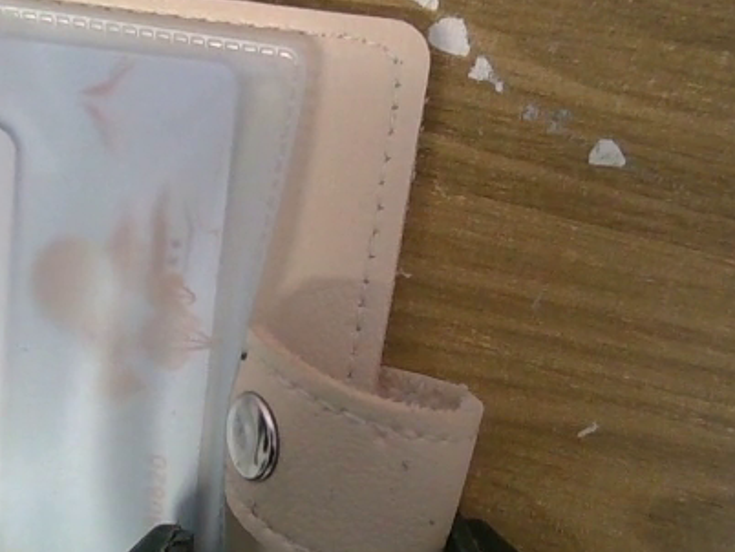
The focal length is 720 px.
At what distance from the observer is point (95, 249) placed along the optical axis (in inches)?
3.54

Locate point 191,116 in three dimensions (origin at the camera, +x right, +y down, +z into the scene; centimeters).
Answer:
(-2.1, -1.9, 8.7)

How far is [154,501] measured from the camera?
93 mm

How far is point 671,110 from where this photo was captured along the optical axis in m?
0.087

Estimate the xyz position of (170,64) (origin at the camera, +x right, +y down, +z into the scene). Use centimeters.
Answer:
(-2.4, -2.5, 8.6)

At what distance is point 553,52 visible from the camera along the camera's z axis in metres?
0.087

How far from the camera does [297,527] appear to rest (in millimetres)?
78

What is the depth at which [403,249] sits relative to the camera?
0.091 metres

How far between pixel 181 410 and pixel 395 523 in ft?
0.107

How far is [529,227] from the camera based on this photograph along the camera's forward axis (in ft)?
0.294

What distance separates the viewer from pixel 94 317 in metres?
0.091

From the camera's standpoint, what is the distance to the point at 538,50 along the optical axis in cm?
8.7

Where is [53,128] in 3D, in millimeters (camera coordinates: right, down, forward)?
(-39, -18, 88)

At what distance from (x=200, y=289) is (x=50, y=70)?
33 mm

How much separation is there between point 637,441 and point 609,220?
0.093 feet

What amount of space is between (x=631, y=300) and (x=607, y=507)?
27 mm

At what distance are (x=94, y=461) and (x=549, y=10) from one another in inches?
3.20
